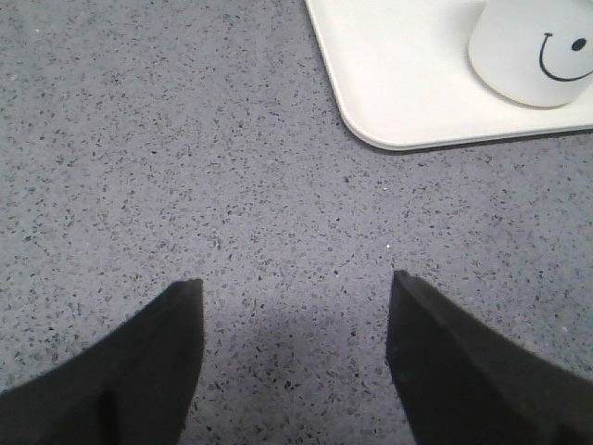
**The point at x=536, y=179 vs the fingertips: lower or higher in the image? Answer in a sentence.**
The point at x=536, y=179 is higher in the image.

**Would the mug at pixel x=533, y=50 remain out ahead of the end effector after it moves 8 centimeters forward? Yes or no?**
yes

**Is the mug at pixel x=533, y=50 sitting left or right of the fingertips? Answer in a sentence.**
To line up with the mug at pixel x=533, y=50, the gripper must shift right.

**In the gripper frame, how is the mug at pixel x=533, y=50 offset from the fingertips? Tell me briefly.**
It's 14.9 centimeters right, 6.1 centimeters up and 20.1 centimeters forward.

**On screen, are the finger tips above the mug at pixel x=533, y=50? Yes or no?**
No.

